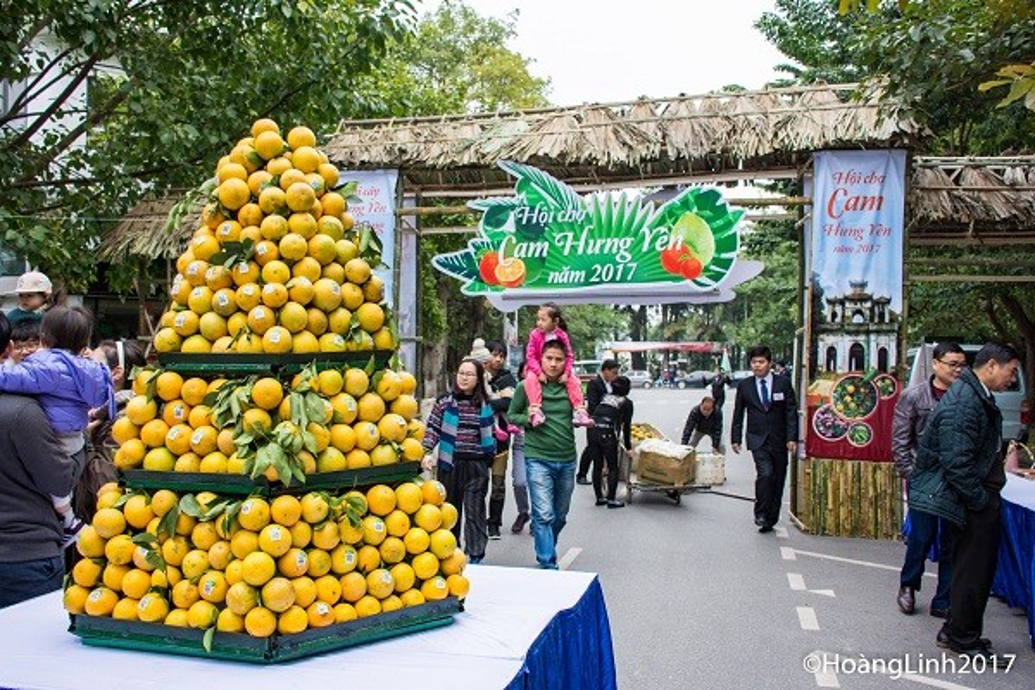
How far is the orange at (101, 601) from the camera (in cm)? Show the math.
Opposite edges: (85, 601), (118, 601)
Real size ≈ 10.3 cm
Size in the image = 118 − 85 = 33 px
Focal length ≈ 930 px
Distance from the camera = focal length × real size ÷ size in the image = 930 × 10.3 ÷ 33 = 290.3 cm
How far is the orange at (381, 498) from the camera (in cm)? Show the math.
Opposite edges: (381, 484), (381, 516)
Real size ≈ 10.7 cm
Size in the image = 516 − 484 = 32 px
Distance from the camera = focal length × real size ÷ size in the image = 930 × 10.7 ÷ 32 = 311.0 cm
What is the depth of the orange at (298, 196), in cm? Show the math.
Opposite edges: (301, 181), (301, 212)
Real size ≈ 10.5 cm
Size in the image = 212 − 181 = 31 px
Distance from the camera = focal length × real size ÷ size in the image = 930 × 10.5 ÷ 31 = 315.0 cm
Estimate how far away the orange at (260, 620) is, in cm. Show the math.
Opposite edges: (244, 621), (276, 621)
Real size ≈ 9.4 cm
Size in the image = 276 − 244 = 32 px
Distance from the camera = focal length × real size ÷ size in the image = 930 × 9.4 ÷ 32 = 273.2 cm
